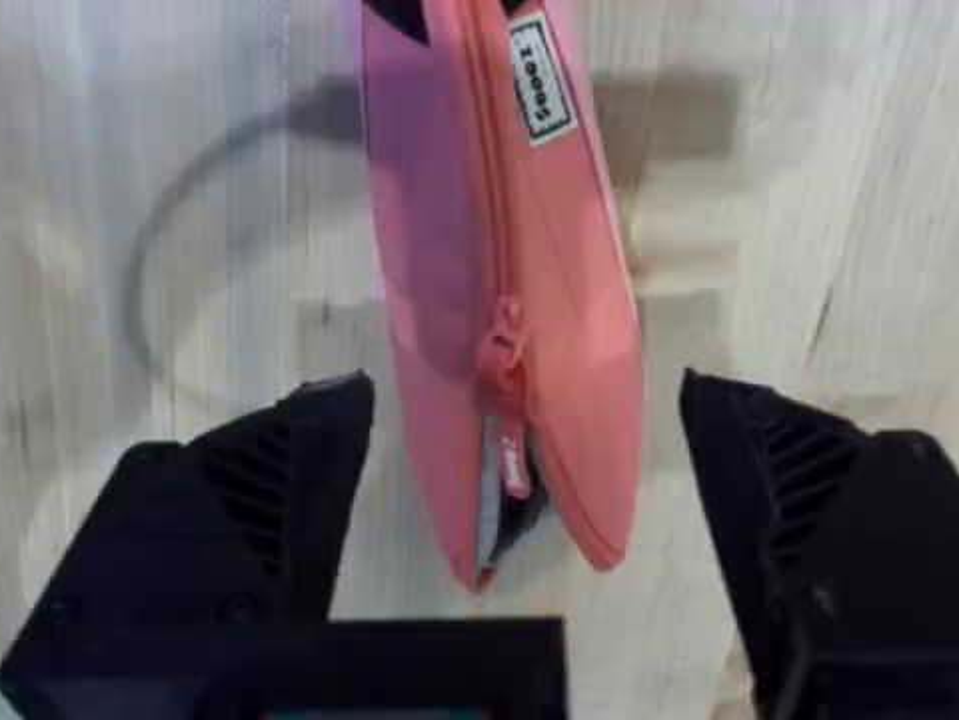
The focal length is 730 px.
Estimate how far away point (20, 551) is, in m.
0.33
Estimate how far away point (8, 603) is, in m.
0.34
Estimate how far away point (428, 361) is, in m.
0.24
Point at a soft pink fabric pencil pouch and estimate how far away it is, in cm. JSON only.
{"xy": [510, 311], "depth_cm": 20.4}
